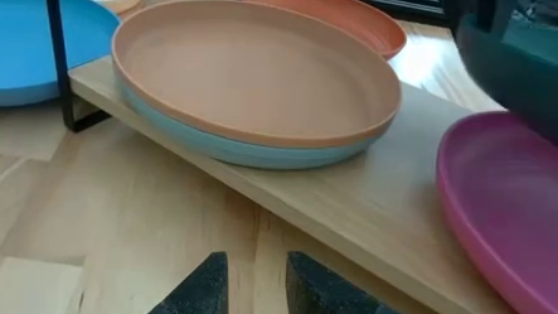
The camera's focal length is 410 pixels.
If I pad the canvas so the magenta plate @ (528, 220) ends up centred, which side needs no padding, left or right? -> Left
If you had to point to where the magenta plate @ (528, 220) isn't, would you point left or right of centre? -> Left
